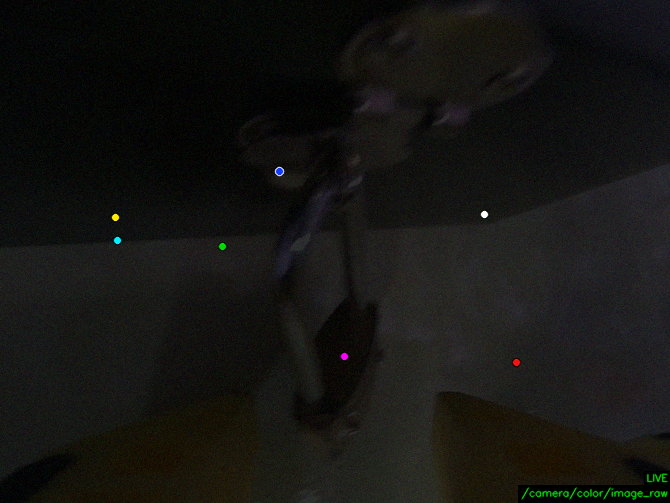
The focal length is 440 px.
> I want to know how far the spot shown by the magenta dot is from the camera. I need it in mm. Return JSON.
{"result_mm": 89}
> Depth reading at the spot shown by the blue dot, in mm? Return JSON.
{"result_mm": 63}
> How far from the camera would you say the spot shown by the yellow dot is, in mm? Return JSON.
{"result_mm": 80}
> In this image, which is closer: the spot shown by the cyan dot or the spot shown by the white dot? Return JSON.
{"result": "spot shown by the cyan dot"}
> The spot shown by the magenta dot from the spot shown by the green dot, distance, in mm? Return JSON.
{"result_mm": 41}
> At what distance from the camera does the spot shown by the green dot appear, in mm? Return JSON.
{"result_mm": 106}
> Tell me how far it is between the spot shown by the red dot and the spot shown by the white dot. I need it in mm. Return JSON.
{"result_mm": 58}
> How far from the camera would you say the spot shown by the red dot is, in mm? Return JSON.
{"result_mm": 156}
